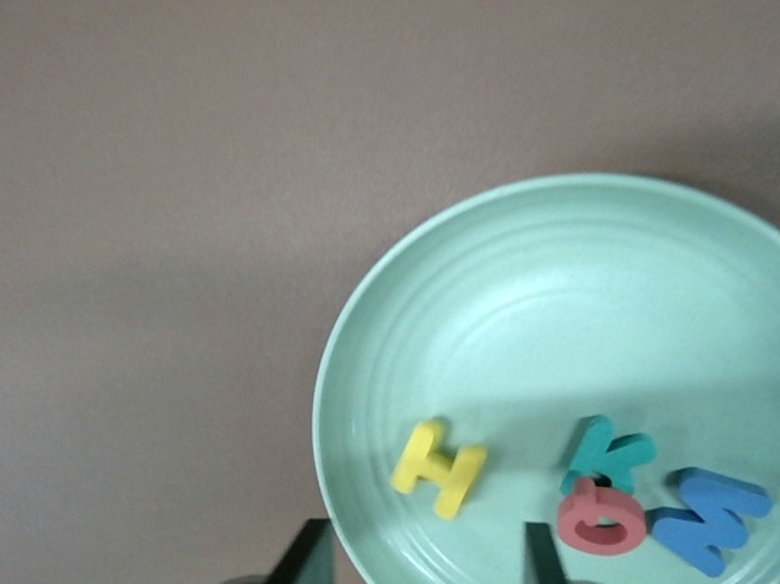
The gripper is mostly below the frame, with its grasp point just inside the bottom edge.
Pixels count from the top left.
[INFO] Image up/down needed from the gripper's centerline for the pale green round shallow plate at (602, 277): up
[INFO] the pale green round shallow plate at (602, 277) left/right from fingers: right 5.9 centimeters
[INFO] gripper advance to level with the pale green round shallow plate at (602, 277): 4.1 centimeters
